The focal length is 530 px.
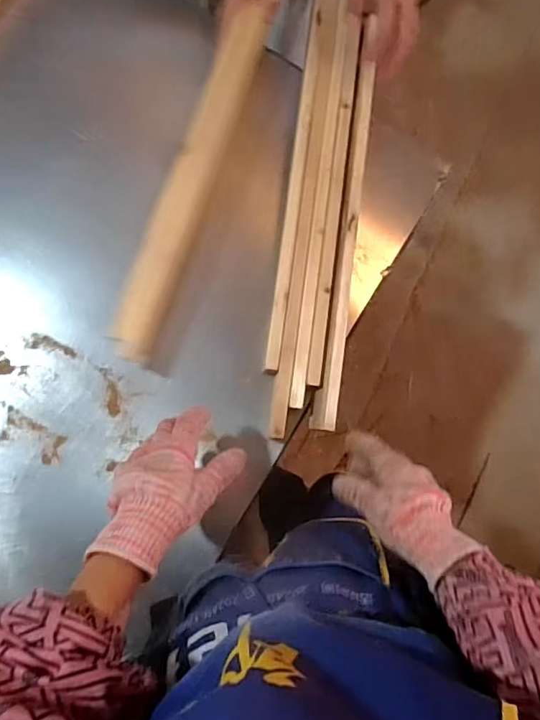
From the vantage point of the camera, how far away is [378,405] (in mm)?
1306

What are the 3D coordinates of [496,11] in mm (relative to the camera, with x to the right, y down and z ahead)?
(662, -1016, 1589)

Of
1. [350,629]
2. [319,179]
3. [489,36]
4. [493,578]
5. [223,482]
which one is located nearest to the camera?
[350,629]

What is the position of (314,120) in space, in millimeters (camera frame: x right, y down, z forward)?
(51, -276, 621)

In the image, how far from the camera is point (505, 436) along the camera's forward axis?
131.9 centimetres

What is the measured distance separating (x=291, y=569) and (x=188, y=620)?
0.095 metres

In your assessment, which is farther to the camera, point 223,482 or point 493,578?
point 223,482

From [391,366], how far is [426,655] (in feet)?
3.248

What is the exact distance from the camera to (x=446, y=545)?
429 mm

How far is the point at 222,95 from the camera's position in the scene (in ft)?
1.917

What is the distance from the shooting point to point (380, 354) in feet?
4.242

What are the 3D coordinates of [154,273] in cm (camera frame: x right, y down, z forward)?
(-12.8, -9.5, 58.9)

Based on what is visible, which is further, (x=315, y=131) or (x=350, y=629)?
(x=315, y=131)

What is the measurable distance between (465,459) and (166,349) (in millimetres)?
953

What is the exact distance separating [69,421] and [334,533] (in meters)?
0.316

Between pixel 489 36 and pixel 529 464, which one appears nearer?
pixel 529 464

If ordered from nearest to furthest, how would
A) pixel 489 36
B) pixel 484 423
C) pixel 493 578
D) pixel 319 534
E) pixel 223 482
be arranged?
1. pixel 493 578
2. pixel 223 482
3. pixel 319 534
4. pixel 484 423
5. pixel 489 36

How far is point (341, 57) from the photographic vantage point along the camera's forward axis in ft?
2.069

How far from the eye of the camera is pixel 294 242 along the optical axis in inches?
23.64

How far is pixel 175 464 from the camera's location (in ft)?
1.424

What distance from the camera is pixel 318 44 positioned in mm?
630

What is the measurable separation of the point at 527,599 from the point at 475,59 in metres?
1.628

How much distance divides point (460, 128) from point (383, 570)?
4.303ft
